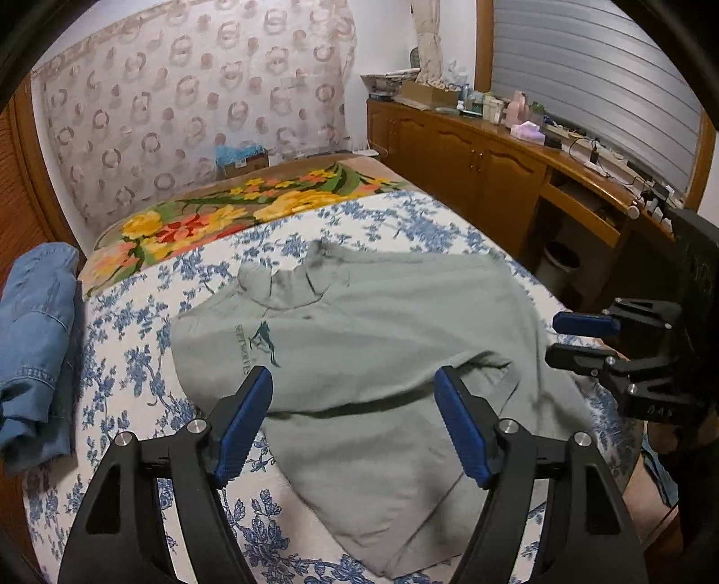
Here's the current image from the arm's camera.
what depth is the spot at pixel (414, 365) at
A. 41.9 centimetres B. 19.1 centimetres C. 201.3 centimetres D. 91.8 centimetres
B
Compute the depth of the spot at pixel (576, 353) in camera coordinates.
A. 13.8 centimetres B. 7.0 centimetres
A
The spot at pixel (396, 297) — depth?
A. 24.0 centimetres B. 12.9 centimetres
A
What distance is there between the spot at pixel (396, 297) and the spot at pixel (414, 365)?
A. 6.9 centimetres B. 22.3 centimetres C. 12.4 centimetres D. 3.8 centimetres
A
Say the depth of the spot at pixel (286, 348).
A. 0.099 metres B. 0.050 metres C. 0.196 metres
C
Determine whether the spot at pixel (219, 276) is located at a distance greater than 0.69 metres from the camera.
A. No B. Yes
A
